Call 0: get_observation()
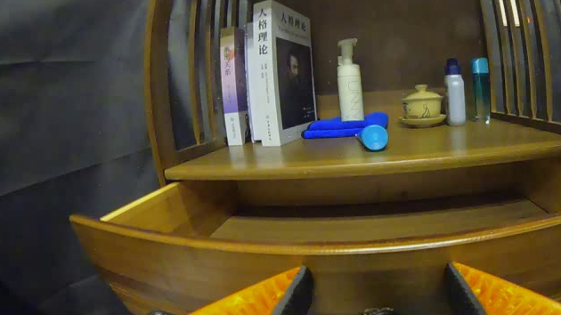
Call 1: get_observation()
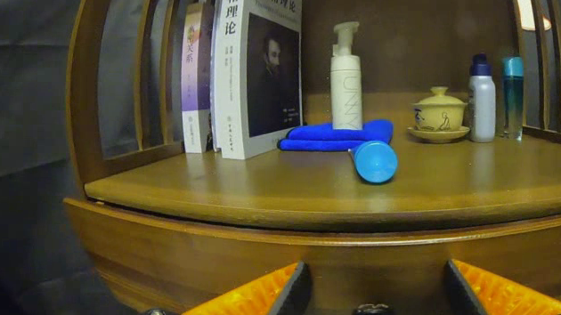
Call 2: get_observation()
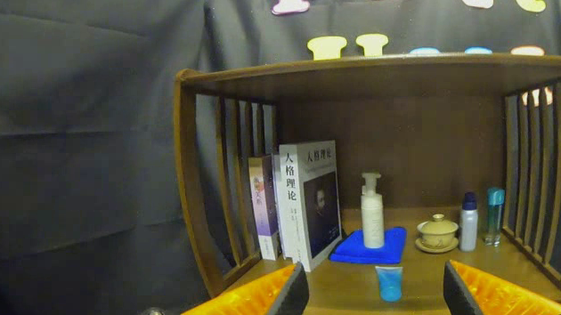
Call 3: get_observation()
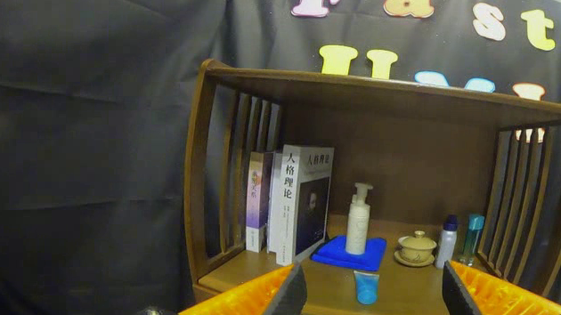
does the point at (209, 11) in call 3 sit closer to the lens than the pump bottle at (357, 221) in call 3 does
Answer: No.
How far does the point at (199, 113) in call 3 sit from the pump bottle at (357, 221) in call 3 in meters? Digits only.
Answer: 0.386
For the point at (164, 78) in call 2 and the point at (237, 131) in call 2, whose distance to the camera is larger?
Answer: point at (164, 78) in call 2
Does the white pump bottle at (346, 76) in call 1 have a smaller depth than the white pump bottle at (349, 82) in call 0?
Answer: Yes.
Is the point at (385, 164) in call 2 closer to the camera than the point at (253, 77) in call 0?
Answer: No.
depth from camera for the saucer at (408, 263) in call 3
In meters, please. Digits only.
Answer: 0.520
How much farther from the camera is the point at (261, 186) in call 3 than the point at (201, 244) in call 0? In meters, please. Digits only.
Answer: 0.407
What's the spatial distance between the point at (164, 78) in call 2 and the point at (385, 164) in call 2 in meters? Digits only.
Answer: 0.903
